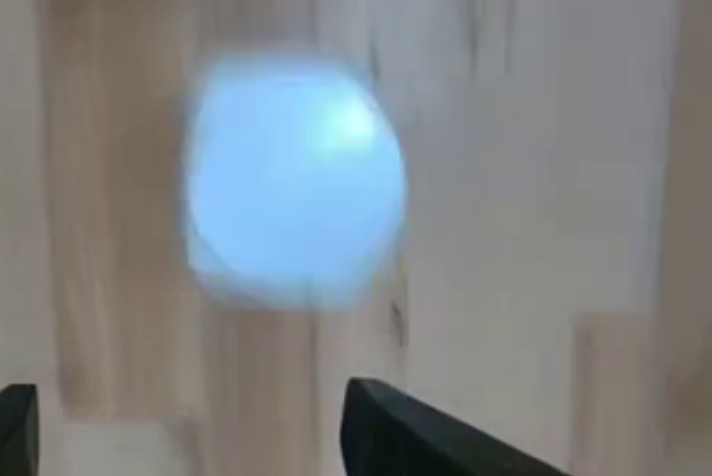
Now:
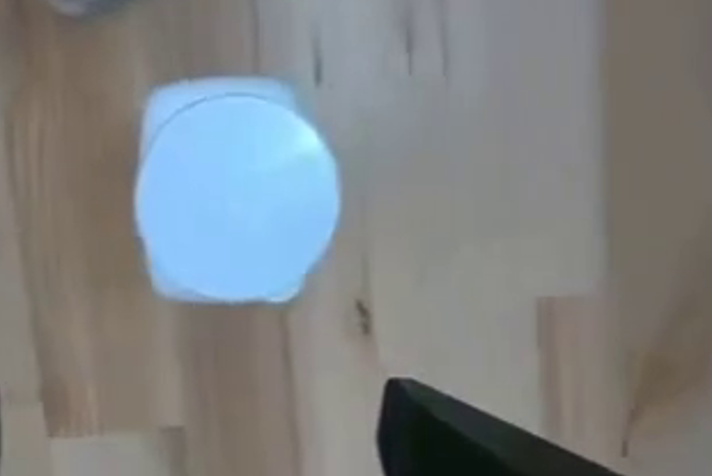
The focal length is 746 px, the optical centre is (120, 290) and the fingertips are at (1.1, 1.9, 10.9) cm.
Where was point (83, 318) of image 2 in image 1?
[107, 298]
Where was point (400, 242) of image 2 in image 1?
[443, 246]
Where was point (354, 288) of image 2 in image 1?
[391, 289]
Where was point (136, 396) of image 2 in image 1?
[156, 385]
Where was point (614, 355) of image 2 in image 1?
[652, 378]
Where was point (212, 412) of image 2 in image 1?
[232, 407]
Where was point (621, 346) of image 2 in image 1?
[659, 369]
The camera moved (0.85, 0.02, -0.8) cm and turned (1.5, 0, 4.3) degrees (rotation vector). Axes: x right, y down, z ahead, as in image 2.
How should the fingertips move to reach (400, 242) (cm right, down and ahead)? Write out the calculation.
Same point in image 1: (443, 246)
Lens distortion: small
Without the rotation = (443, 246) rotated by (-1.5, 0, -4.3) degrees = (439, 242)
Disparity in x = 439 − 400 = 39 px
Pixels from centre = 439 − 120 = 319 px
Depth = (focal length × move right − pixels from centre × move ahead) ÷ disparity = (746 × 0.85 − 319 × (-0.8)) ÷ 39 = (634.1 − (-255.2)) ÷ 39 = 889.3 ÷ 39 = 22.8 cm
Right of the camera = (x − centre x) × depth ÷ focal length = (400 − 120) × 22.8 ÷ 746 = 8.6 cm
Down from the camera = (y − centre y) × depth ÷ focal length = (242 − 290) × 22.8 ÷ 746 = -1.5 cm
Offset = (right, down, depth) − fingertips = (8.6, -1.5, 22.8) − (1.1, 1.9, 10.9) = (7.5, -3.4, 11.9) cm
Between the fingers? no
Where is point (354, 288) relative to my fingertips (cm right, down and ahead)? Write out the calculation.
Same point in image 1: (391, 289)
Lens distortion: small
Without the rotation = (391, 289) rotated by (-1.5, 0, -4.3) degrees = (391, 288)
Disparity in x = 391 − 354 = 37 px
Pixels from centre = 391 − 120 = 271 px
Depth = (focal length × move right − pixels from centre × move ahead) ÷ disparity = (746 × 0.85 − 271 × (-0.8)) ÷ 37 = (634.1 − (-216.8)) ÷ 37 = 850.9 ÷ 37 = 23.0 cm
Right of the camera = (x − centre x) × depth ÷ focal length = (354 − 120) × 23.0 ÷ 746 = 7.2 cm
Down from the camera = (y − centre y) × depth ÷ focal length = (288 − 290) × 23.0 ÷ 746 = -0.1 cm
Offset = (right, down, depth) − fingertips = (7.2, -0.1, 23.0) − (1.1, 1.9, 10.9) = (6.1, -2.0, 12.1) cm
Between the fingers? no
